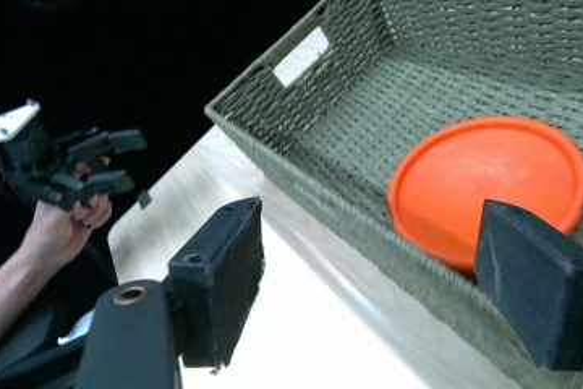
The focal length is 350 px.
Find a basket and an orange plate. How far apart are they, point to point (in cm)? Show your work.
Basket: at (426, 65), depth ≈ 42.6 cm
Orange plate: at (502, 158), depth ≈ 29.3 cm
Difference across the image ≈ 12.9 cm
Depth difference = 42.6 - 29.3 = 13.3 cm
Straight-line distance = sqrt(difference across the image^2 + depth difference^2) = sqrt(12.9^2 + 13.3^2) = 18.5 cm
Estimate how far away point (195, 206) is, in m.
0.511
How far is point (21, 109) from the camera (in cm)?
39.2
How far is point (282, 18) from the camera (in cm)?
100.4
